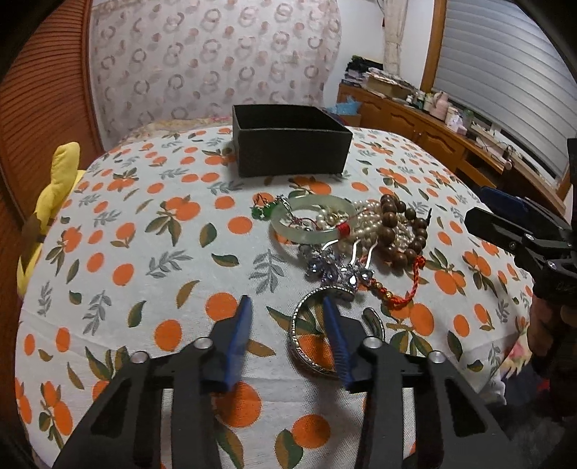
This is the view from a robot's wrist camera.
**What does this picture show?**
It shows a gripper reaching toward a pile of jewellery on a table with an orange-patterned cloth, with an open black box further back.

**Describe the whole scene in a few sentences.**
A pile of bracelets, beads and other jewellery lies on a table covered with a white cloth printed with oranges and leaves, with an open black box behind it. Black gripper fingers reach in from the bottom edge, and another dark mechanical device comes in from the right. In the background are a patterned curtain, a low wooden cabinet with things on top, and a window blind.

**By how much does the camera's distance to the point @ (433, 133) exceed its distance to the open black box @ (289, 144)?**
The point @ (433, 133) is 0.900 m farther back.

